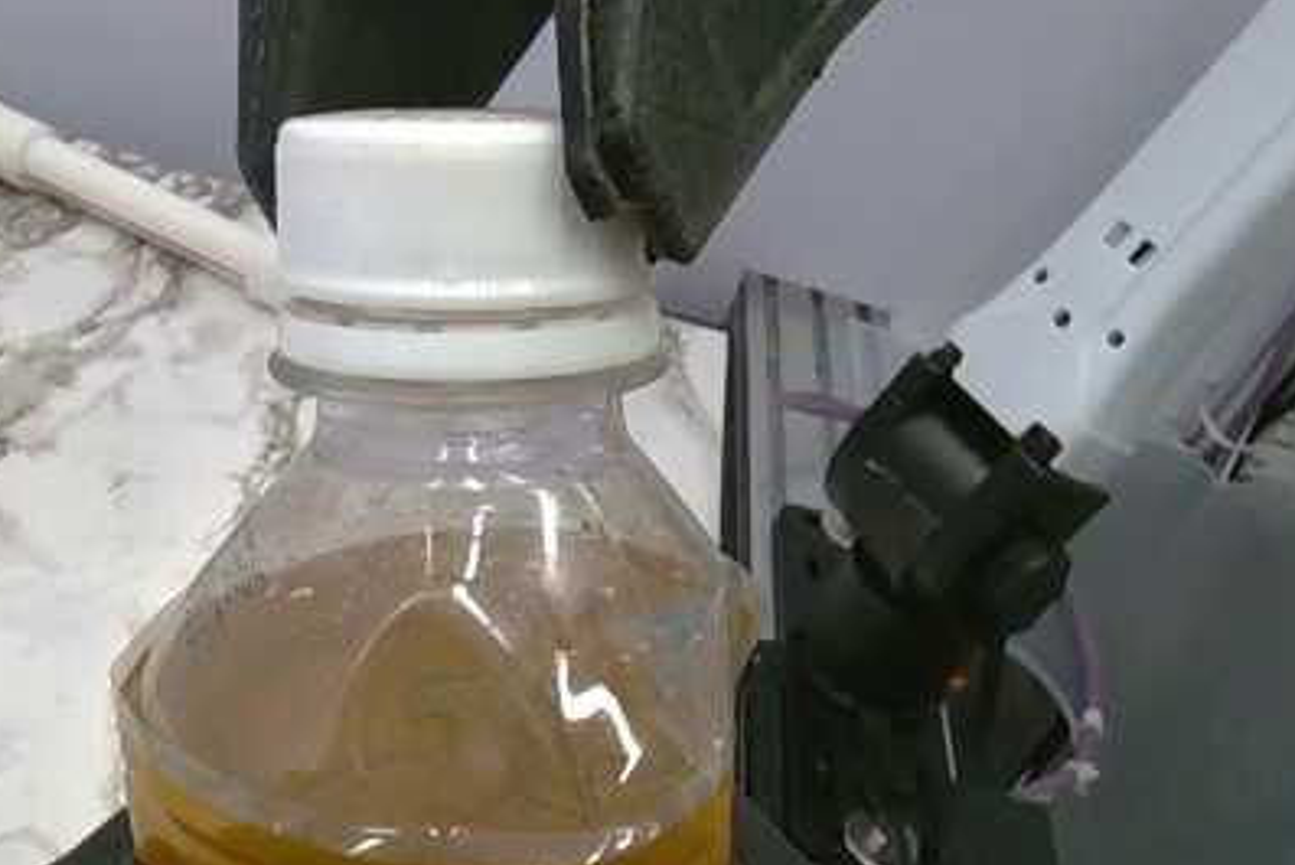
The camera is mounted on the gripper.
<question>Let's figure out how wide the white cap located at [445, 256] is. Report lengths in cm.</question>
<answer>About 1.8 cm across.</answer>
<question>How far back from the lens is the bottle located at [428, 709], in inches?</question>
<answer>The bottle located at [428, 709] sits about 3.6 in away.</answer>
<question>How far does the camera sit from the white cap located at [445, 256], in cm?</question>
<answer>Looks like 8.9 cm.</answer>
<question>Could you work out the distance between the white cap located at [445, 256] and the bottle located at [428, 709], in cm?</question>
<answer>3.2 cm or so.</answer>
